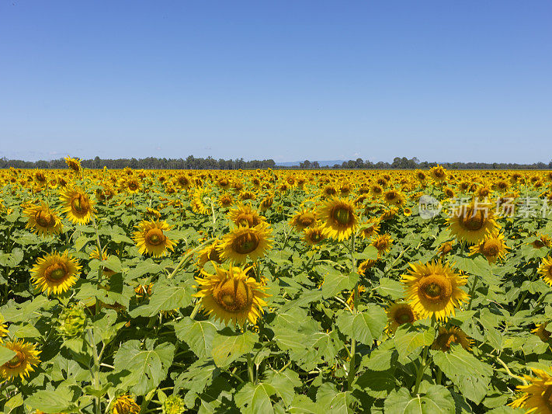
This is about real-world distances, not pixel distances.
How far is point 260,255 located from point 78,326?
1.23 m

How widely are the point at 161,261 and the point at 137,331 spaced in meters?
0.85

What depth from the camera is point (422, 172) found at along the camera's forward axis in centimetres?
1087

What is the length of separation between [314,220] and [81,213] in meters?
2.95

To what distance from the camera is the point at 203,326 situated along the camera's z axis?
7.58ft

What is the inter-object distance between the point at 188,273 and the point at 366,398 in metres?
1.86

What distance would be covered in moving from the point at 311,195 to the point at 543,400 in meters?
8.82

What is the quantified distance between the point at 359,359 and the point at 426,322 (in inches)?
26.1

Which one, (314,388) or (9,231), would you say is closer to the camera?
(314,388)

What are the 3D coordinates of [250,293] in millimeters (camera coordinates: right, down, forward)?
(-167, 566, 2145)

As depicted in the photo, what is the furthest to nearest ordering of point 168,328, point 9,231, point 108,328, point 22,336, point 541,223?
point 541,223 > point 9,231 > point 168,328 > point 22,336 > point 108,328

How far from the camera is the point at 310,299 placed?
7.93ft

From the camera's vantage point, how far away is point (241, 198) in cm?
802

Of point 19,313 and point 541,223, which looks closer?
point 19,313

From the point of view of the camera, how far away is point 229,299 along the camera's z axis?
2123mm

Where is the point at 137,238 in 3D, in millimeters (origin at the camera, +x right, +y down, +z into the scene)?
(-1720, 388, 4094)

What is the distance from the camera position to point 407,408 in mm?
2104

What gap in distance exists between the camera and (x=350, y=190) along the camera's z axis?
28.9ft

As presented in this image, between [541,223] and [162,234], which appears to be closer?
[162,234]

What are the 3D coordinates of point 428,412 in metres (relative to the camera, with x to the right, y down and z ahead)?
(0.96, 1.28, 2.03)

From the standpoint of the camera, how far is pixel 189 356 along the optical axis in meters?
3.19

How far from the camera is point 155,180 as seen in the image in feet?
45.8

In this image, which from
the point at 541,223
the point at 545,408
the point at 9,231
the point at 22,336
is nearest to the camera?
the point at 545,408
